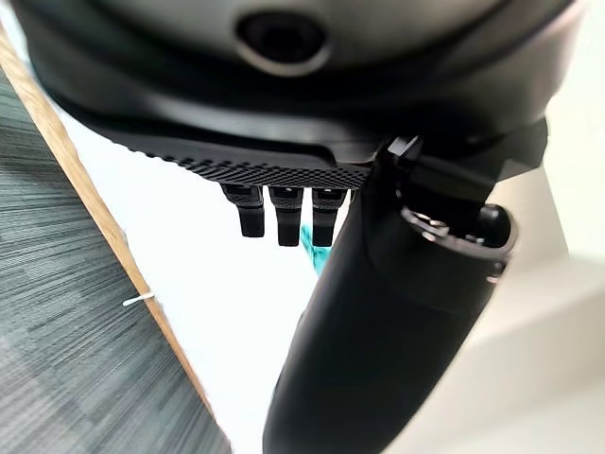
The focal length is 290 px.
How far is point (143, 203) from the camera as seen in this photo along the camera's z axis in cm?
54.5

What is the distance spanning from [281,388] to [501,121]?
95mm

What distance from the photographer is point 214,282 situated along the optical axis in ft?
1.904

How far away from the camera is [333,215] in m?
0.179

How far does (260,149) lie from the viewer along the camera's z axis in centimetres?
6.2

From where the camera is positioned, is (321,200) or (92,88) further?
(321,200)

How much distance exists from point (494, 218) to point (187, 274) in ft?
1.955

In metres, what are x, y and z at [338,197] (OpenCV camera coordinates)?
(0.013, -0.023, 0.159)

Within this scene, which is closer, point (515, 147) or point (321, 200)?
point (515, 147)

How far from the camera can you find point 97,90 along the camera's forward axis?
0.180 ft

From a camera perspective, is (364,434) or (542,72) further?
(364,434)

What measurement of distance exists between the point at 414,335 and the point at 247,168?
2.44 inches

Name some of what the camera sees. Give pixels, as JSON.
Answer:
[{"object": "teal garment", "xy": [310, 247]}]

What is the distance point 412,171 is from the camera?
0.202ft

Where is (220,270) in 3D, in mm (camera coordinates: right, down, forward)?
(-193, 64, 578)

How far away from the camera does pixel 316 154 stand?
0.209 ft

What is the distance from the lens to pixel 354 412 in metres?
0.077

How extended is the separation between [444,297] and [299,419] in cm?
5.9
